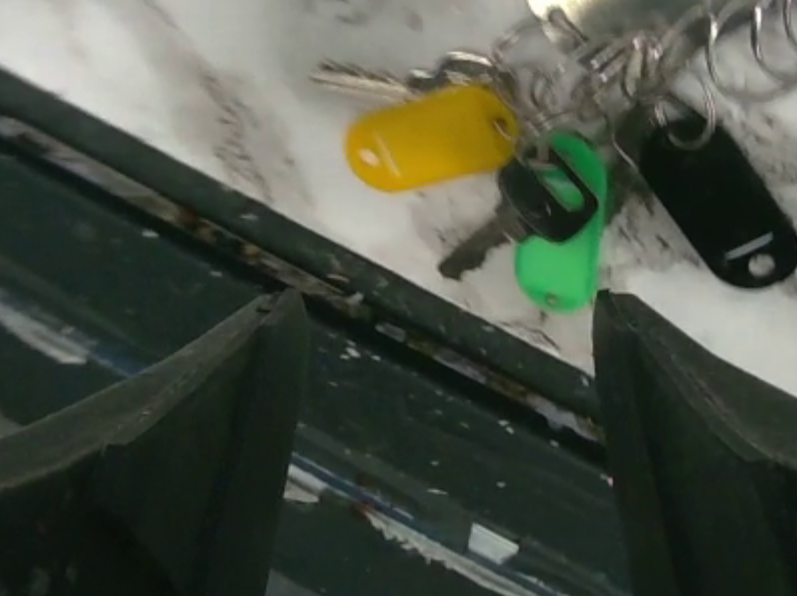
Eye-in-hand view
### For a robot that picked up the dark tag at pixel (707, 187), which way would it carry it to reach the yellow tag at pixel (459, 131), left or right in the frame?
left

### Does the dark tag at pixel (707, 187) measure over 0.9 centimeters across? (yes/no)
yes

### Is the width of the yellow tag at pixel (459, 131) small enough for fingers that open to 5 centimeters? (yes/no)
yes

